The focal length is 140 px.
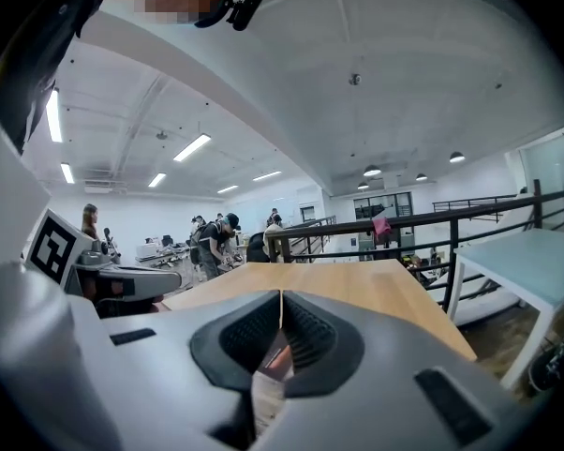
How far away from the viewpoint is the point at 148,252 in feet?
7.044

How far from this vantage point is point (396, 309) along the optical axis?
0.374 metres

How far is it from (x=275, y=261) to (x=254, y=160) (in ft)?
17.356

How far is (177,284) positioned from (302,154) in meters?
2.734

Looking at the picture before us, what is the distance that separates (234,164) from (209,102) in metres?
3.245

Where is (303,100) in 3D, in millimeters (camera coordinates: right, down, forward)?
(488, -2790, 2523)

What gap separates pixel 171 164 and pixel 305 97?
5.307 m

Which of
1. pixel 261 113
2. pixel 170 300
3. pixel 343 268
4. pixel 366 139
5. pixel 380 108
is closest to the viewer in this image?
pixel 170 300

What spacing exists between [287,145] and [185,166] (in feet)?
16.629

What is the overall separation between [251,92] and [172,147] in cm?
425.5

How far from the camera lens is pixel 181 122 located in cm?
265.8

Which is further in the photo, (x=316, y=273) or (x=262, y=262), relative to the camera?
(x=262, y=262)

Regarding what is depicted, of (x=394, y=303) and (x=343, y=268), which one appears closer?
(x=394, y=303)

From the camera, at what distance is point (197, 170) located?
541.3cm

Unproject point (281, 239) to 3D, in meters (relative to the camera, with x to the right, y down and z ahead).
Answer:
(-0.004, 0.130, 1.302)

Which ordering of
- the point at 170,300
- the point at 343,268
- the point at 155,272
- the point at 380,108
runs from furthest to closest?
the point at 380,108 > the point at 343,268 > the point at 170,300 > the point at 155,272

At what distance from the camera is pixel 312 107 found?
2741 millimetres

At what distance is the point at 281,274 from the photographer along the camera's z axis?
0.950 m

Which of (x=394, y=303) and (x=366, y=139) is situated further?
(x=366, y=139)

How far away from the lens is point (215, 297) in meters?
0.677

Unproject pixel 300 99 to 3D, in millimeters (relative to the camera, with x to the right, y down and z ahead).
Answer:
(420, -2783, 2493)

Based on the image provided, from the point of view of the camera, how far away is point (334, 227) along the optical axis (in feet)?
3.700

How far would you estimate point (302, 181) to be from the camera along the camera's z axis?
6509 millimetres
